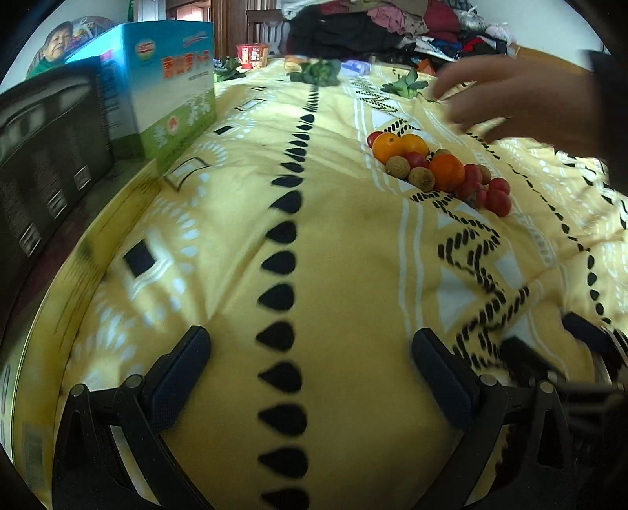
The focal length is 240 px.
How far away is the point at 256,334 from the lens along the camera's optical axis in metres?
0.094

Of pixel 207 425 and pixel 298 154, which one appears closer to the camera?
pixel 207 425

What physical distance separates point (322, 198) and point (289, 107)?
213 millimetres

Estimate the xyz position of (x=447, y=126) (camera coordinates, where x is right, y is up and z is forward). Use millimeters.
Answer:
(245, 248, 342)

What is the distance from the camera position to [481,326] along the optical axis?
10.4cm

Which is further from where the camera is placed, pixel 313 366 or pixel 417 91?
pixel 417 91

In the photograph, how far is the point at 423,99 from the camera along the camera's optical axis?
0.469 metres

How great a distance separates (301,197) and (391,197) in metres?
0.067

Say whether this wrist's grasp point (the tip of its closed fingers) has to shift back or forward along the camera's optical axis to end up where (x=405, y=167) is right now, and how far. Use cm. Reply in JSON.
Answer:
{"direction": "forward", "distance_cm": 6.9}

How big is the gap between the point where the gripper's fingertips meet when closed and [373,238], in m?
0.059

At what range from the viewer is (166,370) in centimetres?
6.5

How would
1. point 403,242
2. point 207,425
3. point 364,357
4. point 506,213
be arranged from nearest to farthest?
point 207,425 → point 364,357 → point 403,242 → point 506,213

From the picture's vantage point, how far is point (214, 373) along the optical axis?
82mm

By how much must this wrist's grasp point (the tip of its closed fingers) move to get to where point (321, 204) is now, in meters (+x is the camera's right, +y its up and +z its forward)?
(0.005, 0.069, 0.012)

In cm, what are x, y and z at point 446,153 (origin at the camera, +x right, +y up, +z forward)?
(13.6, 11.1, 20.3)

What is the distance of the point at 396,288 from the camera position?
11.3 centimetres

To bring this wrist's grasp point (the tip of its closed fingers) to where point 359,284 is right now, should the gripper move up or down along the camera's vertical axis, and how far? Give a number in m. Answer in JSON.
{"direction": "up", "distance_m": 0.024}

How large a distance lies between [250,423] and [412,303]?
0.290ft

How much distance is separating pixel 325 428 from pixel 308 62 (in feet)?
2.070

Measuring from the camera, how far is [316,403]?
0.078m

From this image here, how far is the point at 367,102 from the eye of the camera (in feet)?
1.271

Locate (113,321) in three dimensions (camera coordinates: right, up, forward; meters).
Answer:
(-0.101, -0.030, 0.087)

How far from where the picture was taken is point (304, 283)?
0.109m

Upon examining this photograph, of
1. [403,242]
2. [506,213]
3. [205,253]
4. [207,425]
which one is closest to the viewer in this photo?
[207,425]

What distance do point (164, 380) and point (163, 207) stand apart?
123 mm

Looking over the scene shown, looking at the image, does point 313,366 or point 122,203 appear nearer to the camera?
point 313,366

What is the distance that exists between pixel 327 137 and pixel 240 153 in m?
0.104
